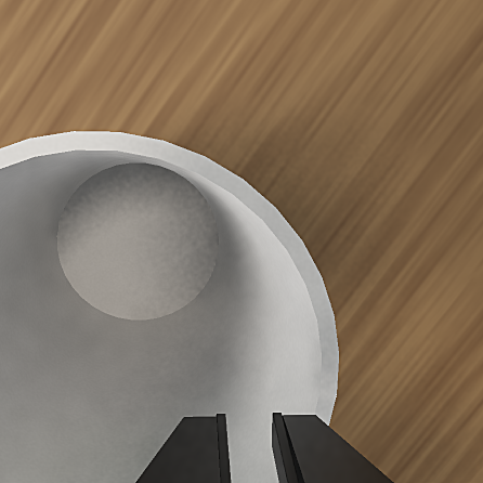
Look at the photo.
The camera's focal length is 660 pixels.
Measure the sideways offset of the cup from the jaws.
43 millimetres left, more or less.
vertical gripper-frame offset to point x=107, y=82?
Roughly 53 millimetres up.
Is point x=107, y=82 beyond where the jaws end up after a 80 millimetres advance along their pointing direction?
yes
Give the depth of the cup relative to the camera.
Approximately 206 millimetres.
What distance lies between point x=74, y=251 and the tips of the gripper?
122 millimetres away.
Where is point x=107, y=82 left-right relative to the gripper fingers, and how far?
Something like 36 millimetres left.
